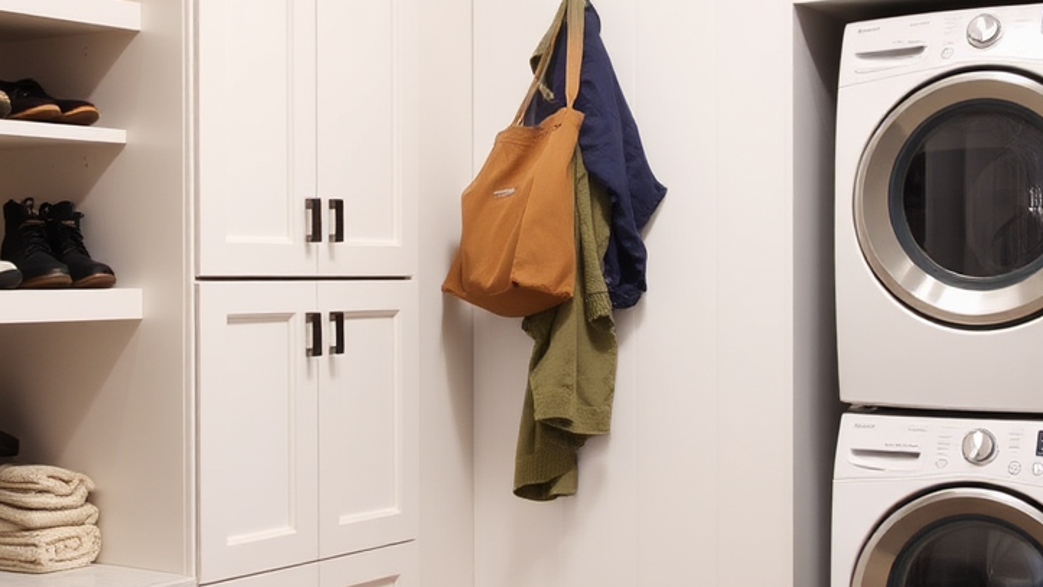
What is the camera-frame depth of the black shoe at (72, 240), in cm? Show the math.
Edge pixels: (52, 203), (98, 288)
Real span across the view ≈ 16.0 cm
Span in the image = √((98 - 52)² + (288 - 203)²) = 97 px
Focal length ≈ 1720 px
Distance from the camera = focal length · real span / span in the image = 1720 · 16.0 / 97 = 283.7 cm
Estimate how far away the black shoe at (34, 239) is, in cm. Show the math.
Edge pixels: (10, 199), (57, 289)
Real span across the view ≈ 16.5 cm
Span in the image = √((57 - 10)² + (289 - 199)²) = 102 px
Distance from the camera = focal length · real span / span in the image = 1720 · 16.5 / 102 = 278.2 cm
